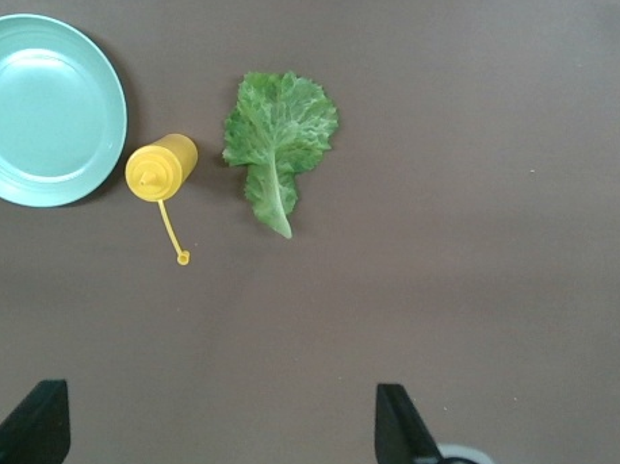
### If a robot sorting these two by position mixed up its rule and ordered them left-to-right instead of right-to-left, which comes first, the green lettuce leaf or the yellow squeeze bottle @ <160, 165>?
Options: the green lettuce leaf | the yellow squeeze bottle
the yellow squeeze bottle

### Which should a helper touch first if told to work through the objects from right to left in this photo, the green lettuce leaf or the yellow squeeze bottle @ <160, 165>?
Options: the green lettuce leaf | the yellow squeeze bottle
the green lettuce leaf

